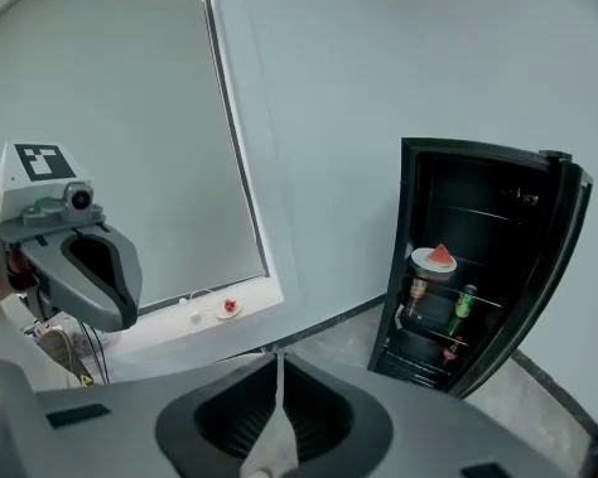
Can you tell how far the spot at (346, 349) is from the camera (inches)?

38.7 inches

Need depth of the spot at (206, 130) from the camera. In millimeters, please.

684 millimeters

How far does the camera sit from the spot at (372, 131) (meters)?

0.821 meters

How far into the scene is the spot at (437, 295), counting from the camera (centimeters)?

70.6 centimeters

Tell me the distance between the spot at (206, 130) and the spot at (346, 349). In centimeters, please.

130.0 centimeters

